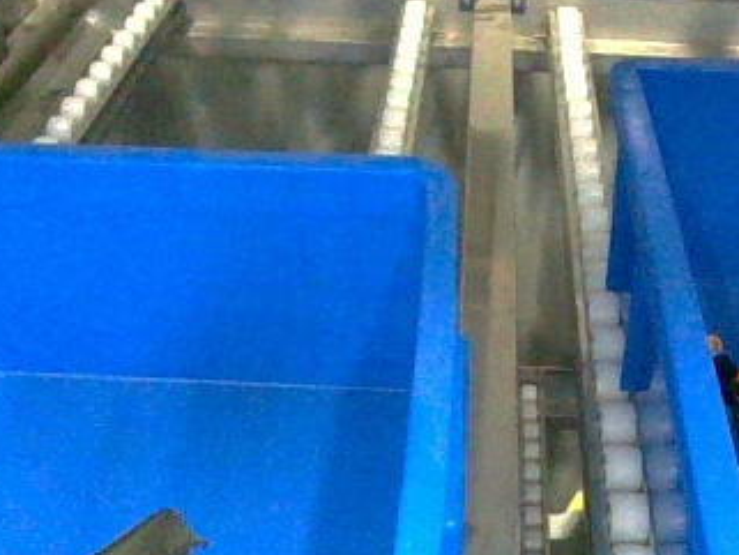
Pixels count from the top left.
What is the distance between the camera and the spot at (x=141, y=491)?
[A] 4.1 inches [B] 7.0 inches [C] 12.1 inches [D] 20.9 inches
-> D
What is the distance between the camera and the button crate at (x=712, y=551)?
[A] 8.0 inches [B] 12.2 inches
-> B
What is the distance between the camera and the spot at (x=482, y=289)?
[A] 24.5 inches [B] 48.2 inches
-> A
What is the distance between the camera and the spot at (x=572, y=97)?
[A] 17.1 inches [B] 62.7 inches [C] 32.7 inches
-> C
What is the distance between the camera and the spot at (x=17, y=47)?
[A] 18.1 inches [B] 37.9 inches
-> B
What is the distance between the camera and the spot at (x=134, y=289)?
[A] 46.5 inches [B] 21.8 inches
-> B
